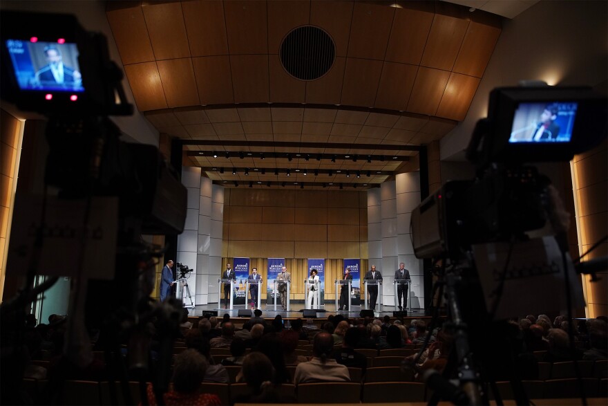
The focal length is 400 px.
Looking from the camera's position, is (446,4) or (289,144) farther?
(289,144)

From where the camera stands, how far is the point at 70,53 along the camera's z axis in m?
1.23

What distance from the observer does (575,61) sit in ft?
21.5

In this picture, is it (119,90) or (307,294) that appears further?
(307,294)

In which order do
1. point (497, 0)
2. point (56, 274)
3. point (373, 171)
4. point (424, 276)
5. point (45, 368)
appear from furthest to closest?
point (373, 171), point (424, 276), point (497, 0), point (45, 368), point (56, 274)

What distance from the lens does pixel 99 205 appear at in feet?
4.40

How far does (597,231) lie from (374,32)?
5538 mm

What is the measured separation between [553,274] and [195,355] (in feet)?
5.24

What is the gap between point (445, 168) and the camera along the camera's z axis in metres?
11.3

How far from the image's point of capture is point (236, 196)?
18.0 m

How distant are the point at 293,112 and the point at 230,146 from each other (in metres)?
3.16

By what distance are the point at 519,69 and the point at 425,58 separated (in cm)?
192

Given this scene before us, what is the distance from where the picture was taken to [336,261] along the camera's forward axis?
59.0 feet

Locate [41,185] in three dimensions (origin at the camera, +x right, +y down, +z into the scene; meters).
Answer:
(-0.90, -0.06, 1.37)

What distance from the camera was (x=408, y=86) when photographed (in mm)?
9445

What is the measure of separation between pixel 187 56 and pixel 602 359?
8.69 metres

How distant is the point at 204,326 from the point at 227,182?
11895 mm

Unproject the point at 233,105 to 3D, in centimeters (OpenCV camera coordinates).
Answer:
(-171, -237, 980)

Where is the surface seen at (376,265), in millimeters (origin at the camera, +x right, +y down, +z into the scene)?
(2949, 2516, 16281)

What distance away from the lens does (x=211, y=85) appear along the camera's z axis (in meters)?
9.38

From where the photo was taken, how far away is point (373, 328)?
5254 mm

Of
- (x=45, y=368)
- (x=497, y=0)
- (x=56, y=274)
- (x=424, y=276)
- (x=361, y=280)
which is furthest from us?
(x=361, y=280)

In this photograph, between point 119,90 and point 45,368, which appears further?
point 45,368
